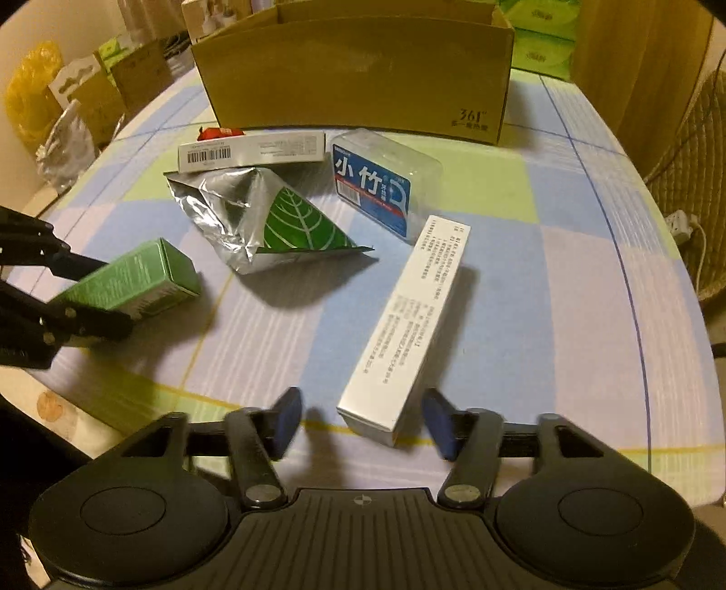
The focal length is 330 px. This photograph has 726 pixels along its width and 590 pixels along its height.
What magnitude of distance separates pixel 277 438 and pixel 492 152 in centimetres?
30.6

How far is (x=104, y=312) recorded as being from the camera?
0.549 feet

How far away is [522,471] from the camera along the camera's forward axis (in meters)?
0.134

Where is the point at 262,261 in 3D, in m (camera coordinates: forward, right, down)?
(0.186, -0.054, -0.030)

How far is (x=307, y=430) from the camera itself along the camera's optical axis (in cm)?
17.4

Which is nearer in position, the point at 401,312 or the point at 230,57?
the point at 401,312

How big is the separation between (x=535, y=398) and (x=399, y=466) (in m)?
0.084

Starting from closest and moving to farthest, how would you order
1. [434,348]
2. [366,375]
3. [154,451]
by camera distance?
[154,451] → [366,375] → [434,348]

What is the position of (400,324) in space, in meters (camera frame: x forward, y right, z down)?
(0.160, 0.020, 0.005)

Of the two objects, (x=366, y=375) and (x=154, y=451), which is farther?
(x=366, y=375)

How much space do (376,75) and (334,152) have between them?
12.8cm

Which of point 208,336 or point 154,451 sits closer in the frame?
point 154,451

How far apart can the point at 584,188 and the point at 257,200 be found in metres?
0.276

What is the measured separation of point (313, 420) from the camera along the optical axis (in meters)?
0.177

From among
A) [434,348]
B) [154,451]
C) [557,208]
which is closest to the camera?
[154,451]

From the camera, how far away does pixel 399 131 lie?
0.320 m

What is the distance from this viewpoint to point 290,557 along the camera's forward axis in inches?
1.64

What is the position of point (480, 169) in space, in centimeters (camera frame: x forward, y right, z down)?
(26.6, 10.8, -12.7)

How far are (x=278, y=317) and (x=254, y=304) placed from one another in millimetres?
20

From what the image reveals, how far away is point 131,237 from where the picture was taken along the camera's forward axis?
26.4 cm

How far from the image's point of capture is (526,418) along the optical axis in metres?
0.165

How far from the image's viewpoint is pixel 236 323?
0.208 metres

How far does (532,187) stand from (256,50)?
0.297 metres
